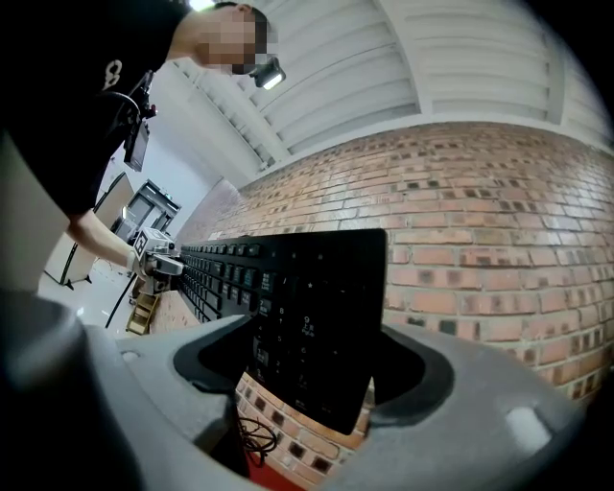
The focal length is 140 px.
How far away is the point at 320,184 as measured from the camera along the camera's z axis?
793 mm

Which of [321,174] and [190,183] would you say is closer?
[321,174]

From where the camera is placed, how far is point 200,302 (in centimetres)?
15.6

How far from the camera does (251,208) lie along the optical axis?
115.6 cm

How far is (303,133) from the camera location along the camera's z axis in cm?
141.8

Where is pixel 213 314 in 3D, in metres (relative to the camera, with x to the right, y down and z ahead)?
(-0.109, 0.077, 0.139)

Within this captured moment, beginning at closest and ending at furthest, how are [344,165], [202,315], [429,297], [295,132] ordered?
[202,315] → [429,297] → [344,165] → [295,132]

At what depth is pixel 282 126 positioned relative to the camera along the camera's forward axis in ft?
4.555

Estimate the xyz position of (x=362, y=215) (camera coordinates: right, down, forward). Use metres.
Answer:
(0.199, -0.117, 0.525)

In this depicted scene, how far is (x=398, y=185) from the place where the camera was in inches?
19.99

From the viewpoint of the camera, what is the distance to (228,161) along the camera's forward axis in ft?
5.073

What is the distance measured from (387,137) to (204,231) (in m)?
2.217

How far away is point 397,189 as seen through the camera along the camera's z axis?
0.500 m

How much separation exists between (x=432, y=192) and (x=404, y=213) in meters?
0.147

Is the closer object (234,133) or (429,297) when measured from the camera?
(429,297)

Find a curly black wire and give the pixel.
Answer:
[254,436]

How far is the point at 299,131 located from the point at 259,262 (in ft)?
6.061

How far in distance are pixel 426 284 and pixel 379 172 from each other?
21.36 inches
